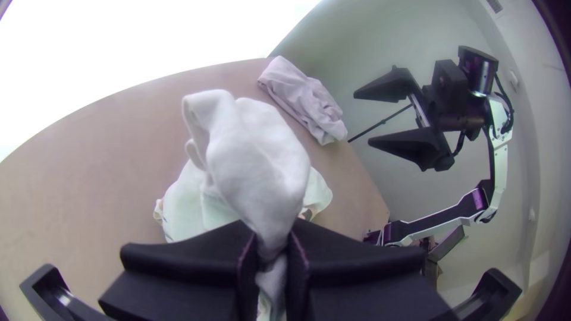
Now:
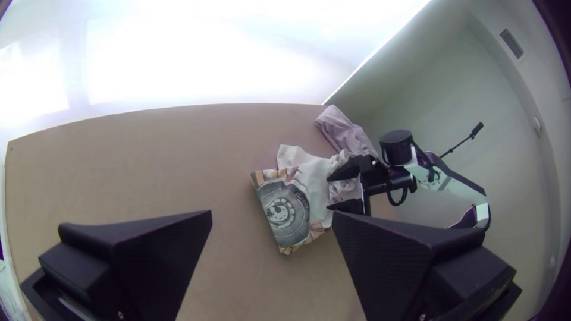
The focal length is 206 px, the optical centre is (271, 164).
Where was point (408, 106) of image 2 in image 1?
[367, 49]
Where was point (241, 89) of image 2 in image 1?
[162, 56]
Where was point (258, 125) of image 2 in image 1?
[175, 106]
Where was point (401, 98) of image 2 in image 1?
[358, 40]
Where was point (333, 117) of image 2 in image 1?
[281, 72]
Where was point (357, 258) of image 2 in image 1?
on the gripper
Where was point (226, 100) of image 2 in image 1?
[147, 73]
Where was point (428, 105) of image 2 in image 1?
[390, 47]
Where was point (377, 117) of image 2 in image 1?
[331, 61]
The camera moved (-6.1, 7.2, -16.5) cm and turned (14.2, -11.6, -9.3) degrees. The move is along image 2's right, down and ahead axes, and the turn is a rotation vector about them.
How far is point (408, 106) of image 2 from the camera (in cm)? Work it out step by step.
In image 1: (367, 49)
Lens distortion: too large to triangulate
Depth by eye ~ 153.2 cm
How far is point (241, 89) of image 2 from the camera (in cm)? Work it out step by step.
In image 1: (162, 56)
Lens distortion: too large to triangulate
Depth by eye ~ 85.6 cm
